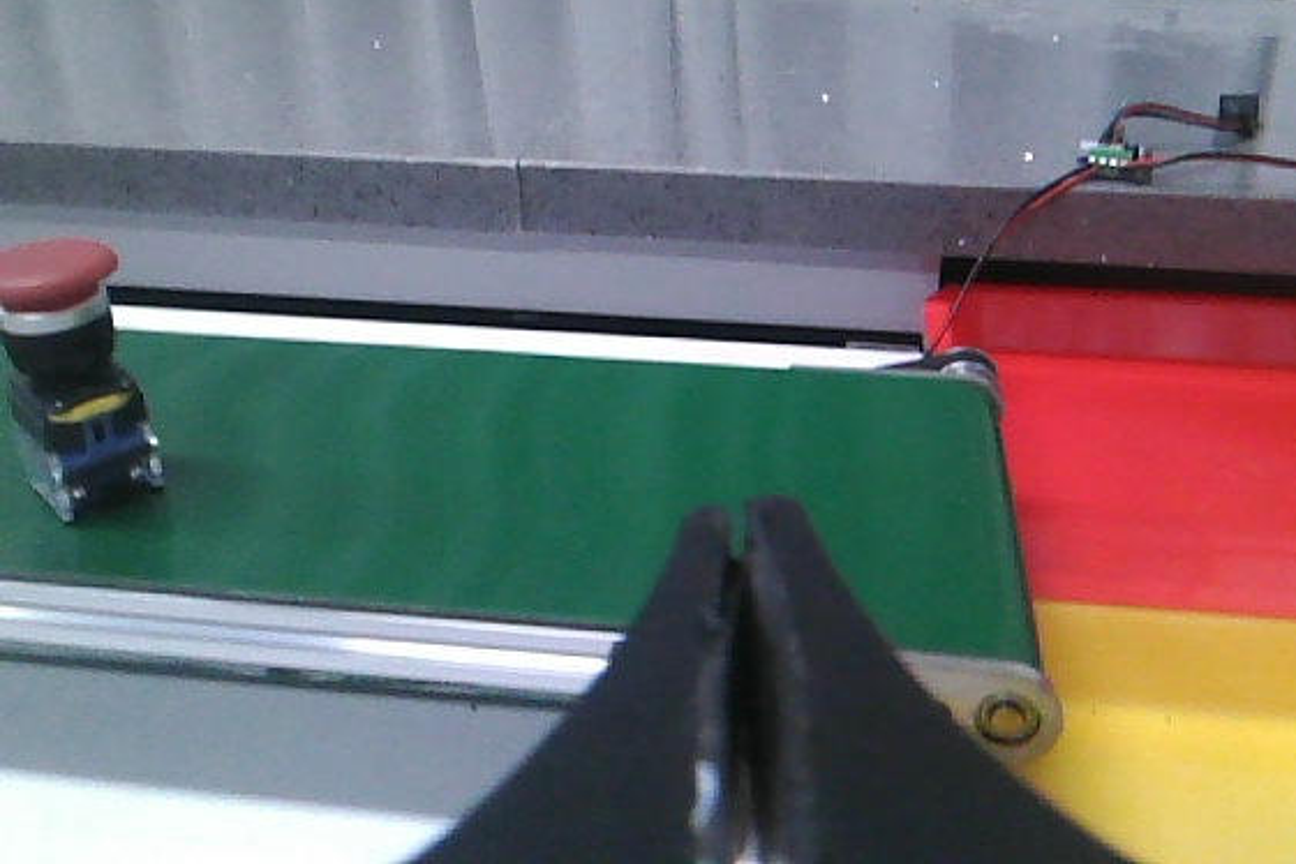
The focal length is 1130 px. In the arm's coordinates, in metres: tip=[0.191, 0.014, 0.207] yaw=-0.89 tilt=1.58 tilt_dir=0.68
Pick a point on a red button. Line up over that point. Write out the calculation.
Red button: at (49, 276)
Where the gripper would land: below the picture
Gap right in the picture ≈ -0.200 m
Gap up in the picture ≈ 0.209 m
Picture right, in the arm's axes = (cos(yaw), sin(yaw)) = (cos(-0.89), sin(-0.89)) = (0.629, -0.777)
Picture up, in the arm's axes = (-sin(yaw), cos(yaw)) = (0.777, 0.629)
Move = gap right · picture right + gap up · picture up = -0.200 · (0.629, -0.777) + 0.209 · (0.777, 0.629) = (0.037, 0.287) m
New position = tip + move = (0.191, 0.014) + (0.037, 0.287) = (0.228, 0.301) m
Length of the move = √(0.037² + 0.287²) = 0.289 m
Lined up to begin with (within 0.02 m)? 0.289 ≥ 0.02, so no
